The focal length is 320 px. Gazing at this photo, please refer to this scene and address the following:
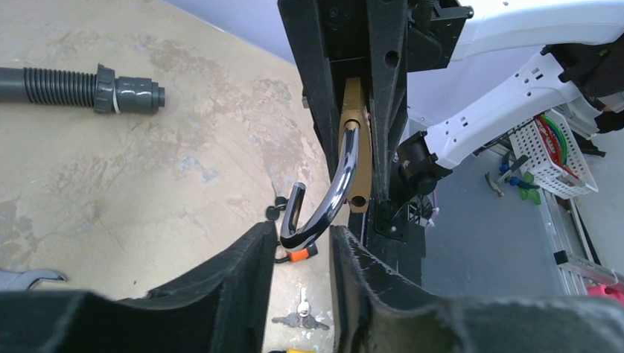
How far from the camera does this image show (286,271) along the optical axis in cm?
47.3

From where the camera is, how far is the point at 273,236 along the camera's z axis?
13.4cm

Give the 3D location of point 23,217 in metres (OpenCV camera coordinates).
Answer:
(-0.337, 0.048, 0.377)

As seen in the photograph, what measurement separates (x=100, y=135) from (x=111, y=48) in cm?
18.6

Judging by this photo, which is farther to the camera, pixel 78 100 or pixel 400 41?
pixel 78 100

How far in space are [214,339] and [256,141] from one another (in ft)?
1.732

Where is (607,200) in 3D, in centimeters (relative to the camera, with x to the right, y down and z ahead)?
(208.9, 17.1, 220.6)

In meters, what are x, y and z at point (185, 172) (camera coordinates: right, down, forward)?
(-0.192, -0.006, 0.490)

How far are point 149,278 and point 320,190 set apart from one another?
30.0 centimetres

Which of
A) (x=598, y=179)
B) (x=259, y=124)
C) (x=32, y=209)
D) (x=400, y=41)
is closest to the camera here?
(x=400, y=41)

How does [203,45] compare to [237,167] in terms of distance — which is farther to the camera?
[203,45]

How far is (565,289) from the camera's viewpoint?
2.294ft

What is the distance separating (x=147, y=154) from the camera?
18.86 inches

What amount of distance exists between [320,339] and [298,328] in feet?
0.118

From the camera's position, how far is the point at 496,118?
1.433 ft

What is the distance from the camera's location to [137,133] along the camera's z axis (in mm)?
490

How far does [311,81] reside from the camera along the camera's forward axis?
19.4 cm

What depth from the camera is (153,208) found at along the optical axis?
1.451 ft

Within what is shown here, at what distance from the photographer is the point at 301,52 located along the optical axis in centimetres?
18.9

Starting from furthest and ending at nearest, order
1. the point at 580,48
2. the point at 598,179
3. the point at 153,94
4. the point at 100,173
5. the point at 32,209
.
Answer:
the point at 598,179 → the point at 153,94 → the point at 100,173 → the point at 32,209 → the point at 580,48

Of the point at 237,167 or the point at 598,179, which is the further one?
the point at 598,179

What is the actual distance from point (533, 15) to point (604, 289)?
2.492 feet

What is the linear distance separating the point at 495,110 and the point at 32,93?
2.045 feet
